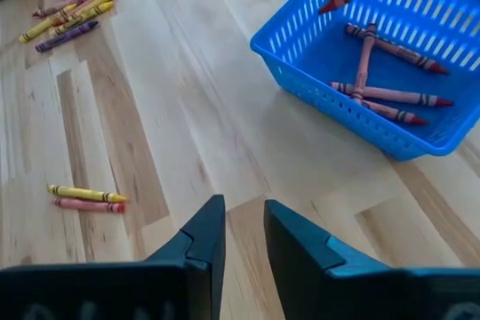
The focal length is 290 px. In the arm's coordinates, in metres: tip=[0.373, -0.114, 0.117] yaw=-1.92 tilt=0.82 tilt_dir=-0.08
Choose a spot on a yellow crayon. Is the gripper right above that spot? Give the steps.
Yellow crayon: pixel (63, 191)
Spot straight below the gripper: (283, 248)
Error right in the image ≈ -0.208 m
Error up in the image ≈ 0.059 m
Image right, in the arm's axes = (cos(yaw), sin(yaw)) = (cos(-1.92), sin(-1.92)) = (-0.342, -0.940)
Image up, in the arm's axes = (-sin(yaw), cos(yaw)) = (0.940, -0.342)
Move = error right * image right + error up * image up = -0.208 * (-0.342, -0.940) + 0.059 * (0.940, -0.342) = (0.127, 0.175) m
New position = tip + move = (0.373, -0.114) + (0.127, 0.175) = (0.500, 0.061) m
Distance to move = sqrt(0.127^2 + 0.175^2) = 0.216 m
Lined up (within 0.02 m)? 0.216 >= 0.02, so no
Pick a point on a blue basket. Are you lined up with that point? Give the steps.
Blue basket: pixel (451, 29)
Spot straight below the gripper: (283, 248)
Error right in the image ≈ 0.137 m
Error up in the image ≈ 0.146 m
Image right, in the arm's axes = (cos(yaw), sin(yaw)) = (cos(-1.92), sin(-1.92)) = (-0.342, -0.940)
Image up, in the arm's axes = (-sin(yaw), cos(yaw)) = (0.940, -0.342)
Move = error right * image right + error up * image up = 0.137 * (-0.342, -0.940) + 0.146 * (0.940, -0.342) = (0.090, -0.179) m
New position = tip + move = (0.373, -0.114) + (0.090, -0.179) = (0.463, -0.293) m
Distance to move = sqrt(0.090^2 + (-0.179)^2) = 0.200 m
Lined up (within 0.02 m)? 0.200 >= 0.02, so no
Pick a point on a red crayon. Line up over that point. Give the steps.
Red crayon: pixel (407, 54)
Spot straight below the gripper: (283, 248)
Error right in the image ≈ 0.115 m
Error up in the image ≈ 0.148 m
Image right, in the arm's axes = (cos(yaw), sin(yaw)) = (cos(-1.92), sin(-1.92)) = (-0.342, -0.940)
Image up, in the arm's axes = (-sin(yaw), cos(yaw)) = (0.940, -0.342)
Move = error right * image right + error up * image up = 0.115 * (-0.342, -0.940) + 0.148 * (0.940, -0.342) = (0.100, -0.159) m
New position = tip + move = (0.373, -0.114) + (0.100, -0.159) = (0.473, -0.273) m
Distance to move = sqrt(0.100^2 + (-0.159)^2) = 0.188 m
Lined up to begin with (within 0.02 m)? 0.188 >= 0.02, so no
